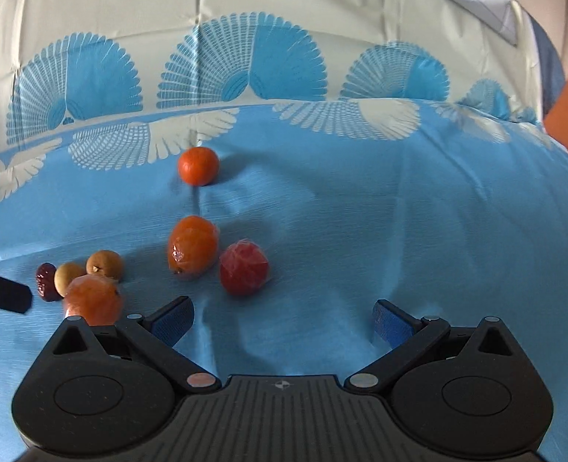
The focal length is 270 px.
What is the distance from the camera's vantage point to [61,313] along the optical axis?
135mm

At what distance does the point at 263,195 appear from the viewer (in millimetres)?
223

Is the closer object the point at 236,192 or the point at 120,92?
the point at 236,192

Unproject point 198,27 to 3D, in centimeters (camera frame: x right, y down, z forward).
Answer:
(-12.2, -29.3, 30.6)

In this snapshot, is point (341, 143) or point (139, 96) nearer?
point (341, 143)

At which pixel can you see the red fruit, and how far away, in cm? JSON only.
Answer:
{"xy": [244, 267], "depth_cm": 15.1}

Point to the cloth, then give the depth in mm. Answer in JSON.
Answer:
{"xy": [396, 228], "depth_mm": 202}

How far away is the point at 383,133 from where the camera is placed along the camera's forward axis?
33.0 cm

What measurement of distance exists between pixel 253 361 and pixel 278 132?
260 mm

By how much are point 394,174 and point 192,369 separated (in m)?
0.26

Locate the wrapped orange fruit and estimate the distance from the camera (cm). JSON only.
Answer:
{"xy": [94, 298], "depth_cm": 12.1}

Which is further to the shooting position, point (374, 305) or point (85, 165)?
point (85, 165)

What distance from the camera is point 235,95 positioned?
1.247 ft

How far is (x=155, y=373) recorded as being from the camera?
0.06m

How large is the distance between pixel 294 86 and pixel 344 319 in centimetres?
37.3

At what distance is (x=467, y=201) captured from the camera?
239mm

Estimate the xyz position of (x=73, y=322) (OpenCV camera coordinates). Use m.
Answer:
(-0.073, 0.031, 0.072)

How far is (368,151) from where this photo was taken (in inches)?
11.37

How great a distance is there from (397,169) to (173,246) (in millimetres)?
228

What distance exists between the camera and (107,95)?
315 millimetres
